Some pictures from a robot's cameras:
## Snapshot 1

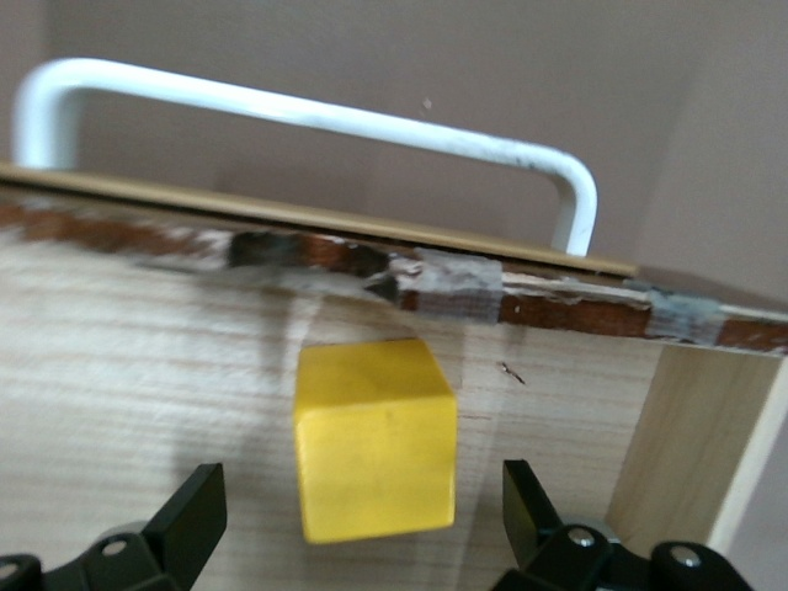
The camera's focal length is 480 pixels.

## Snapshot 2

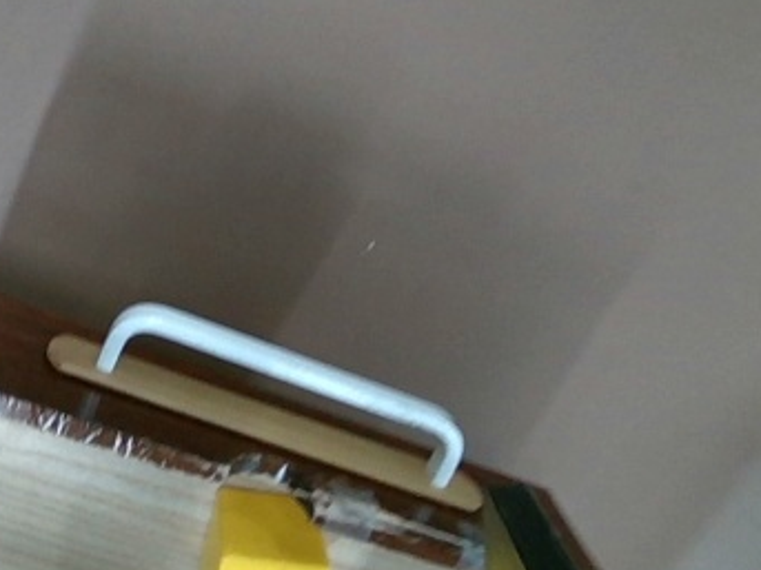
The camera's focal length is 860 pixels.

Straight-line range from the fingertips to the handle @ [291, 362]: 19.4 centimetres.
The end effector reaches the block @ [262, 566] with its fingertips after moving 0.1 centimetres to the right, 11.7 centimetres down and 17.7 centimetres forward.
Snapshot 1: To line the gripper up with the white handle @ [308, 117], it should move 1.4 centimetres to the left and 11.2 centimetres up.
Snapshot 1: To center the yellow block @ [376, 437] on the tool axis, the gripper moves 0.5 centimetres to the right and 2.4 centimetres up.
